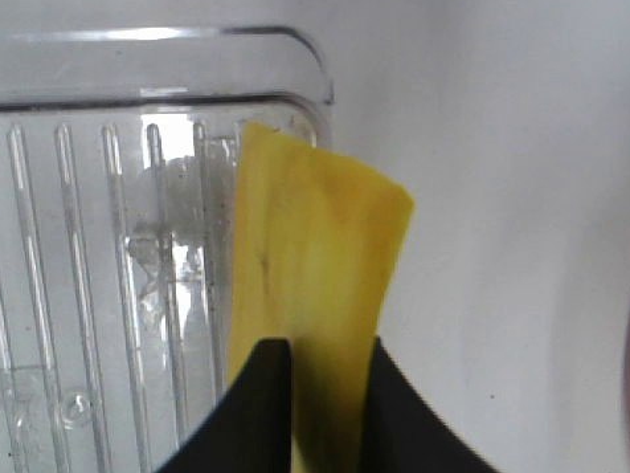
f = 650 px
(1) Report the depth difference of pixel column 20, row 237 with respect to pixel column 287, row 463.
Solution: Around 2.3in deeper.
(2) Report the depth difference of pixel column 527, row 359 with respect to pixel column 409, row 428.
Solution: Around 4.1in deeper.
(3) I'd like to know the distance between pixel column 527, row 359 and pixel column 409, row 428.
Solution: I get 4.5in.
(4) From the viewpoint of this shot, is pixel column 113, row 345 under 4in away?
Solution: No.
